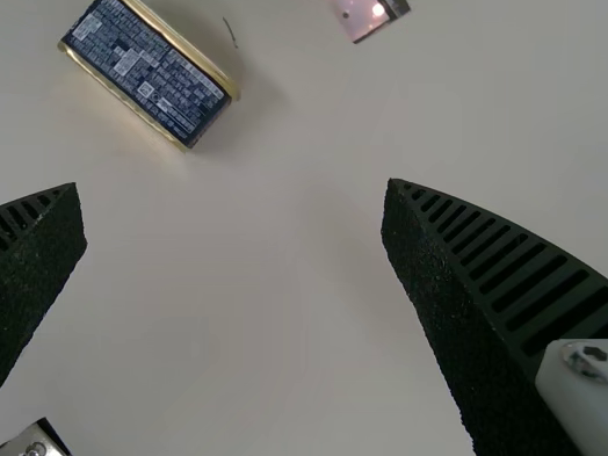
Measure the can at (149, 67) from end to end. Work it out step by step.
Physical span ≈ 9.3 cm
Edges: (85, 12), (212, 122)
Span in the image = sqrt((212 - 85)^2 + (122 - 12)^2) = 168 px
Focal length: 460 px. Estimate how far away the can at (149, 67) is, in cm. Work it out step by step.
Distance from the camera = focal length * physical span / span in the image = 460 * 9.3 / 168 = 25.5 cm
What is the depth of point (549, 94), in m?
0.338
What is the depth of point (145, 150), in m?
0.306
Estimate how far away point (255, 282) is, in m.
0.312
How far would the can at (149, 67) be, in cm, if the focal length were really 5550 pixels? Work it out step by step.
Distance from the camera = focal length * physical span / span in the image = 5550 * 9.3 / 168 = 307.2 cm
